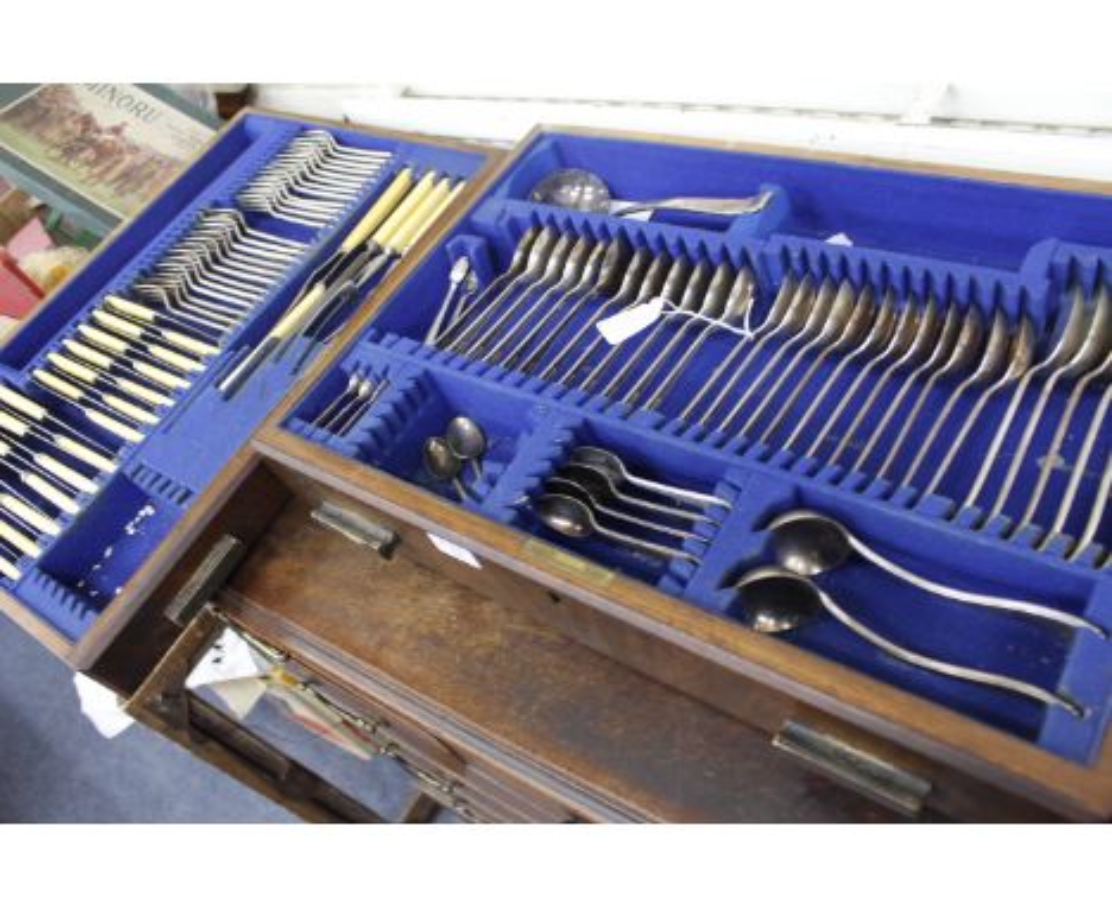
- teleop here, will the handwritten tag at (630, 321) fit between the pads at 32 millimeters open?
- yes
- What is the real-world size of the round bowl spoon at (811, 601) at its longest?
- ~171 millimeters
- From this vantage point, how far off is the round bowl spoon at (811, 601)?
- ~484 millimeters
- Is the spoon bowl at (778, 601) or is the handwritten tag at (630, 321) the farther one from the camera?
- the handwritten tag
